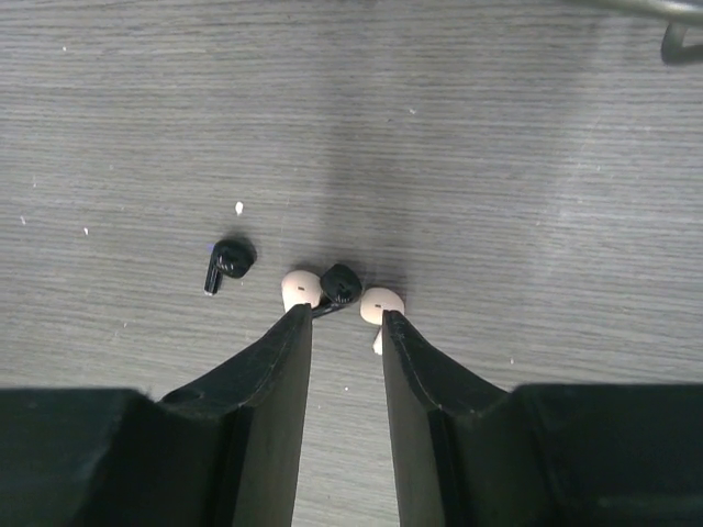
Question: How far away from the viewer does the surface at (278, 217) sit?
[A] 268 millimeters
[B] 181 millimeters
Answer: [B] 181 millimeters

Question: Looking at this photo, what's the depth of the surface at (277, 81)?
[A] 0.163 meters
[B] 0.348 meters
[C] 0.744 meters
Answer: [A] 0.163 meters

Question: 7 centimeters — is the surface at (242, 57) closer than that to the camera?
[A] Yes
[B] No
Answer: [B] No

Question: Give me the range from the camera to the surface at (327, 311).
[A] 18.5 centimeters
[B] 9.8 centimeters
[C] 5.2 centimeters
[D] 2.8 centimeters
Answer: [A] 18.5 centimeters

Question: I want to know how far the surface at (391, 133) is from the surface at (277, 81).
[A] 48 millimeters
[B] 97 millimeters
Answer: [A] 48 millimeters

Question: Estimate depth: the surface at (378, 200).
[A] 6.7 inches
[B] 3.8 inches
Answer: [A] 6.7 inches

